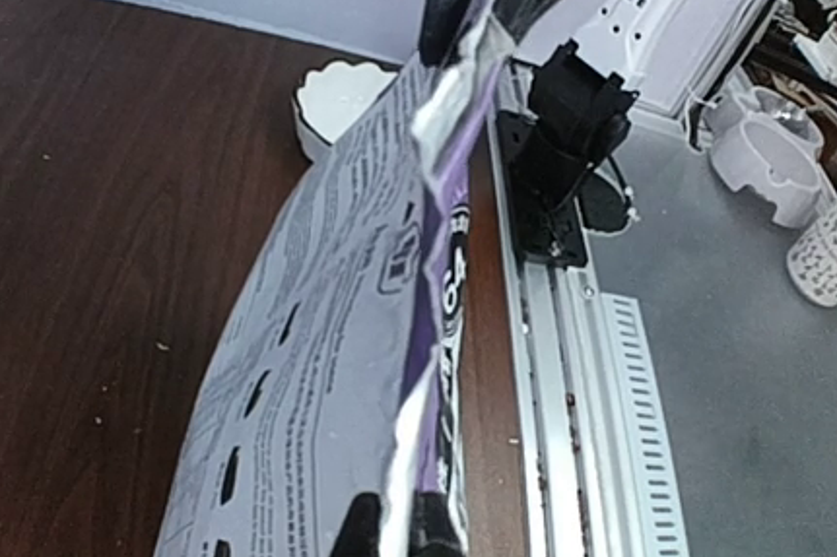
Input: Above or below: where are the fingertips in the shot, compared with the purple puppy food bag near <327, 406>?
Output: Below.
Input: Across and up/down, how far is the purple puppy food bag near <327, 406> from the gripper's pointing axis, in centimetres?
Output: 1.7 centimetres left, 2.3 centimetres down.
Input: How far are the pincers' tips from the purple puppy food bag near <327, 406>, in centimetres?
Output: 5.8 centimetres.
